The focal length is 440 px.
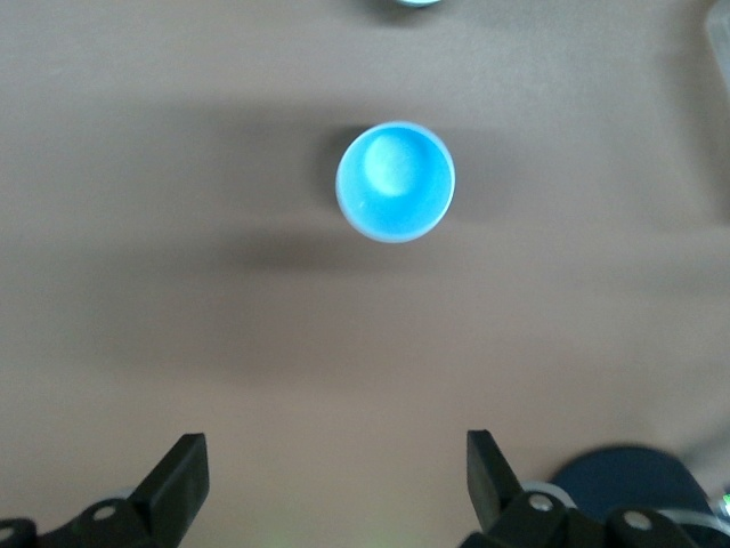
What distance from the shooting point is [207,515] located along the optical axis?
0.546m

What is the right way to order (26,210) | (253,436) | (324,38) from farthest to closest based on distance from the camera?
1. (253,436)
2. (26,210)
3. (324,38)

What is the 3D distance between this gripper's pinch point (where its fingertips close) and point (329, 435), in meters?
0.339

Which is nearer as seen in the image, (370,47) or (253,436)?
(370,47)

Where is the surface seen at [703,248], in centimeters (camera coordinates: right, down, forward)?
(28.5, -2.3, 37.2)

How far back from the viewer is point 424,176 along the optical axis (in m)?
0.357

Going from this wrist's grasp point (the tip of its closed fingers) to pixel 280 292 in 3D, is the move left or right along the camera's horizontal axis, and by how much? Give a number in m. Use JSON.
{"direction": "left", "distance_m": 0.072}

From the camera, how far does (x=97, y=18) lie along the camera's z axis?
339 mm

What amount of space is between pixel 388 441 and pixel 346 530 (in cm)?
15.3

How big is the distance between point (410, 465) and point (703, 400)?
11.87 inches

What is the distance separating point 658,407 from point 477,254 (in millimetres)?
249

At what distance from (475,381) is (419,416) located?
0.071 metres

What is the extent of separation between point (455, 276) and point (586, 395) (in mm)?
187

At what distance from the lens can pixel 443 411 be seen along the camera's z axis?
0.457 metres

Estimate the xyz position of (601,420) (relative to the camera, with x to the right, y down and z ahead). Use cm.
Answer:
(23.9, 14.8, 44.7)

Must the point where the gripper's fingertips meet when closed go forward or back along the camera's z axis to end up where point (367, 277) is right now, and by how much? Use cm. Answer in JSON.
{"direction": "forward", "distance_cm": 24.2}

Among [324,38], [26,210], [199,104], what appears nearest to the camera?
[324,38]

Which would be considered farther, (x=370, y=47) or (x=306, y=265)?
(x=306, y=265)

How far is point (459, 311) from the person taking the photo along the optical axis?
0.412 m

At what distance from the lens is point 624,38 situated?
31.8 centimetres

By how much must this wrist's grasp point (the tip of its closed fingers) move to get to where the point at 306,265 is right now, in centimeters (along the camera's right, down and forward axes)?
(-4.6, -6.9, 24.2)

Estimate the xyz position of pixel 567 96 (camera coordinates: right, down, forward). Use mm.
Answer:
(153, -137, 335)

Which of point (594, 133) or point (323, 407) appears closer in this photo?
point (594, 133)

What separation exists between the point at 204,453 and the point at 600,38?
0.366 meters

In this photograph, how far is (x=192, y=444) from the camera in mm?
138

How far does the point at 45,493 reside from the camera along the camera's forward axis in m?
0.554

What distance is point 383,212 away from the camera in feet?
1.158
